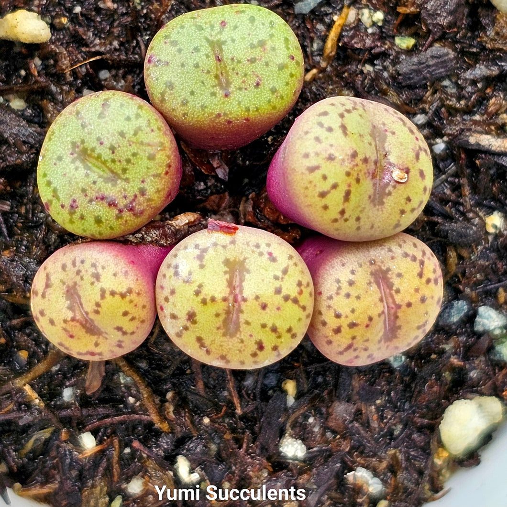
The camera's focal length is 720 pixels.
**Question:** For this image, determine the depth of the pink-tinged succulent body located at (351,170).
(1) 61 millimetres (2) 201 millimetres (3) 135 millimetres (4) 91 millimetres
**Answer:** 1

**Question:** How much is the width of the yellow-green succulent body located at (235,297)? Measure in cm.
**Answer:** 1.4 centimetres

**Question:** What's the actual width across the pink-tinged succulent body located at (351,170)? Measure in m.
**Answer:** 0.014 metres

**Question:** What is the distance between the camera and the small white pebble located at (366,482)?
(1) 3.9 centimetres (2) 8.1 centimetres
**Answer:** 2

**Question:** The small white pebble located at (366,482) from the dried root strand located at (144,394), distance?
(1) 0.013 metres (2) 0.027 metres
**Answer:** 2

